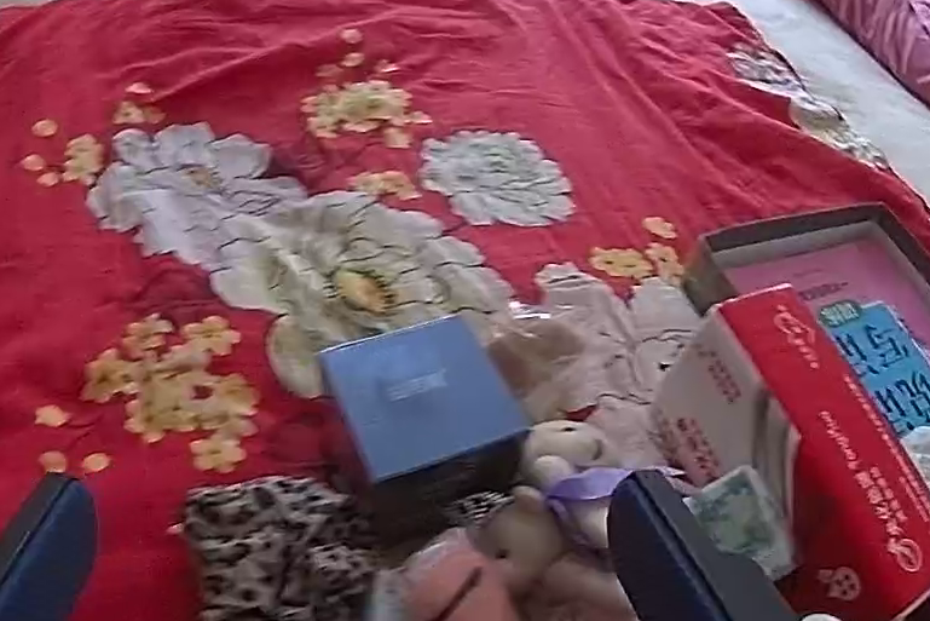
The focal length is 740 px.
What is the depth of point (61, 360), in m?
0.383
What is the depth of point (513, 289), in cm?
44.2
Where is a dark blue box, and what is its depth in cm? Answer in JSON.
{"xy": [435, 429], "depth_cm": 31.1}
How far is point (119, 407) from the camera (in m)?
0.370
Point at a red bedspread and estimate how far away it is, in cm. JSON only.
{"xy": [139, 205], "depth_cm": 47.7}
